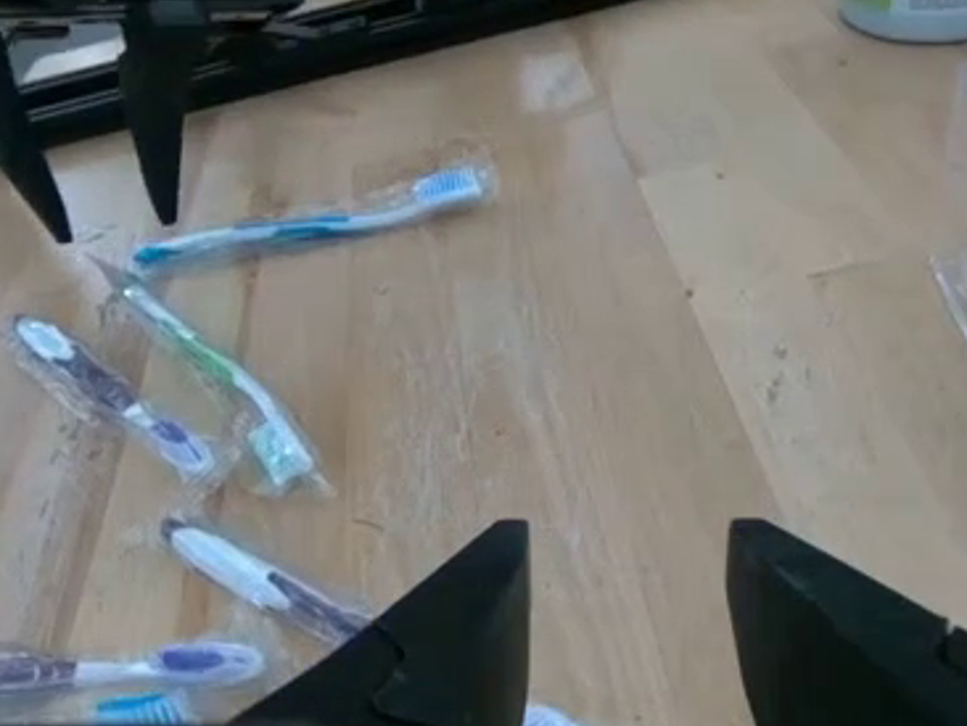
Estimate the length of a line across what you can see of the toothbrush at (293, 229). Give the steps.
Real size: about 18.4 cm
Edges: (140, 269), (488, 180)
Size in the image = sqrt((488 - 140)^2 + (269 - 180)^2) = 359 px
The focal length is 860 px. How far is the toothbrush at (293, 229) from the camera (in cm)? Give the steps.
Depth = focal length * real size / size in the image = 860 * 18.4 / 359 = 44.1 cm
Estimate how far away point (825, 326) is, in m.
0.317
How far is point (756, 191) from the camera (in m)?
0.383
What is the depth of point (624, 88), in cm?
47.3
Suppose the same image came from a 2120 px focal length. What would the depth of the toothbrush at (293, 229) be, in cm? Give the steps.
Depth = focal length * real size / size in the image = 2120 * 18.4 / 359 = 108.7 cm
